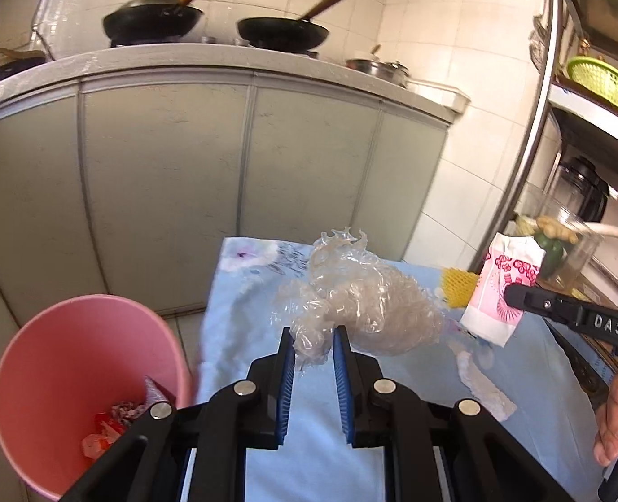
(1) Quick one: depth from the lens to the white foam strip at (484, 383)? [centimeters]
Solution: 23.4
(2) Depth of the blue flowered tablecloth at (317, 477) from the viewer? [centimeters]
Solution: 15.2
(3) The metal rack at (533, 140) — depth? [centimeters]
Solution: 37.1
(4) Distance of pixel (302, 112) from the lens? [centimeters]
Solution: 63.6
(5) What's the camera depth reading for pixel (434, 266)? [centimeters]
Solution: 109.6
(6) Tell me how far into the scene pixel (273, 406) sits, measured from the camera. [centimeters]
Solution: 7.2
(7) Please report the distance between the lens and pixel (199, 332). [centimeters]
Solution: 78.6
